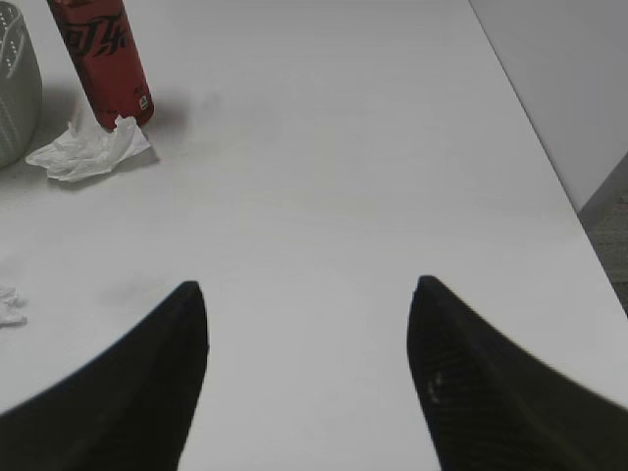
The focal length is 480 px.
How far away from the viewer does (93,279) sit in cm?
38.5

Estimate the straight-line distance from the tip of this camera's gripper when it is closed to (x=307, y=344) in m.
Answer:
0.245

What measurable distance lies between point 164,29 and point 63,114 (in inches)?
7.33

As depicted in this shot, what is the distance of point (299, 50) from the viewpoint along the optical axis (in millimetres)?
600

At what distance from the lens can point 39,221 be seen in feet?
1.380

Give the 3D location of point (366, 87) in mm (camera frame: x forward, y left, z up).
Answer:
(556, -58, 150)

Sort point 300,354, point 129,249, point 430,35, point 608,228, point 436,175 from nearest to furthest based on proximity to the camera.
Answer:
point 300,354
point 129,249
point 436,175
point 430,35
point 608,228

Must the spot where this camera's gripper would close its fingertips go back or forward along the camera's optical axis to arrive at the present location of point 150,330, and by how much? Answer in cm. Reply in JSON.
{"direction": "back", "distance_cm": 3.1}

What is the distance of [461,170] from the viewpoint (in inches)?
18.63

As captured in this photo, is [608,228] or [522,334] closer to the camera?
[522,334]

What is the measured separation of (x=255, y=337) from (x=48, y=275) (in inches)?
6.89

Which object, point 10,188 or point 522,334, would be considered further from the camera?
point 10,188

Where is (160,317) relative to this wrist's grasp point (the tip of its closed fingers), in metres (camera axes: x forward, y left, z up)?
(-0.026, 0.030, 0.006)

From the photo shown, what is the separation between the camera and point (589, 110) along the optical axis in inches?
17.15

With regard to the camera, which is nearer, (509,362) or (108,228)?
(509,362)

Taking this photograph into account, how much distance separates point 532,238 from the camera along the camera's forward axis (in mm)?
424

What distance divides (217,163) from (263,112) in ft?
0.292

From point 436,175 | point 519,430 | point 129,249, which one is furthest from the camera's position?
point 436,175

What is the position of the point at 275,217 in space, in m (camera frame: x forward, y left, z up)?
(0.431, 0.037, 0.000)

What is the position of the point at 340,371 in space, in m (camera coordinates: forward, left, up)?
(0.344, -0.017, -0.110)

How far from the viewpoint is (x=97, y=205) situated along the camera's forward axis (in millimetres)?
433

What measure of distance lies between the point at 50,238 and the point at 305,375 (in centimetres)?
24.5

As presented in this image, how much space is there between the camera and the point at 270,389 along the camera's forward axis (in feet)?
1.102

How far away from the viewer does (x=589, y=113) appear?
43.5 cm

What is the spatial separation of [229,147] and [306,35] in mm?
223

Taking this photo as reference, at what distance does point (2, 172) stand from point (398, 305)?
386 mm

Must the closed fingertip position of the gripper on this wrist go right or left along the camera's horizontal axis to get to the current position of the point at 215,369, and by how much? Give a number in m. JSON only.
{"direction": "left", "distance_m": 0.070}
